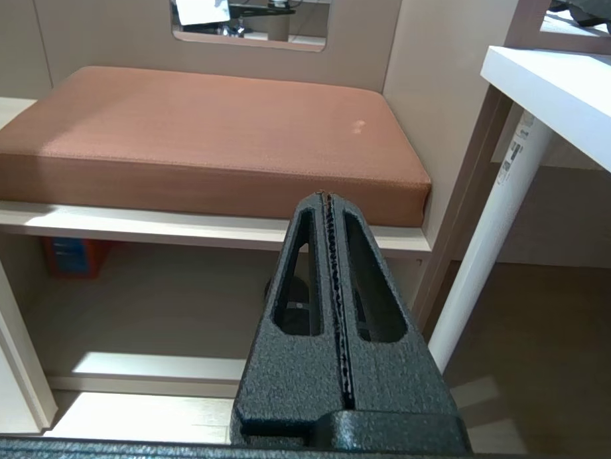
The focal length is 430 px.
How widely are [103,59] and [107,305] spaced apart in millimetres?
543

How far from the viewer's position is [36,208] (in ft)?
2.04

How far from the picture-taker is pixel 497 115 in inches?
21.02

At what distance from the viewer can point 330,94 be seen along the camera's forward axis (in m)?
0.92

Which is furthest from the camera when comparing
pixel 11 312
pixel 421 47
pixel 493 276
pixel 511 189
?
pixel 493 276

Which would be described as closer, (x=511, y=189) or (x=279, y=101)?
(x=511, y=189)

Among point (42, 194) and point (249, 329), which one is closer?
point (42, 194)

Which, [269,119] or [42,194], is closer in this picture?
[42,194]

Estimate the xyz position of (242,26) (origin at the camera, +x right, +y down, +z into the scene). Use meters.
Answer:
(-0.143, -0.448, 0.934)

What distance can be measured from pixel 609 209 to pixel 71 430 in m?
1.46

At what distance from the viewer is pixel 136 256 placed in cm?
104.0

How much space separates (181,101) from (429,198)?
1.576 ft

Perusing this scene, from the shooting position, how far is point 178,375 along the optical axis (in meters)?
0.82

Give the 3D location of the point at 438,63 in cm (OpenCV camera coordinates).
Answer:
(20.3, -25.6, 67.0)

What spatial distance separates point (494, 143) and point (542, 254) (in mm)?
940

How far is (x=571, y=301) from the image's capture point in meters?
1.21

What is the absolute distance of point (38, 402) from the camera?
70.7 centimetres

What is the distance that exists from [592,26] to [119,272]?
38.89 inches

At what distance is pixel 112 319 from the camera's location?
2.926 ft

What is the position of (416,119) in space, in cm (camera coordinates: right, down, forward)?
(19.1, -19.2, 75.8)

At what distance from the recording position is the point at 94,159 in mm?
598

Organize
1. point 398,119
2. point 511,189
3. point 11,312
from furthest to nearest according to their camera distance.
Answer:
point 398,119 > point 11,312 > point 511,189

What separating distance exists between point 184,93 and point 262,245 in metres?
0.39
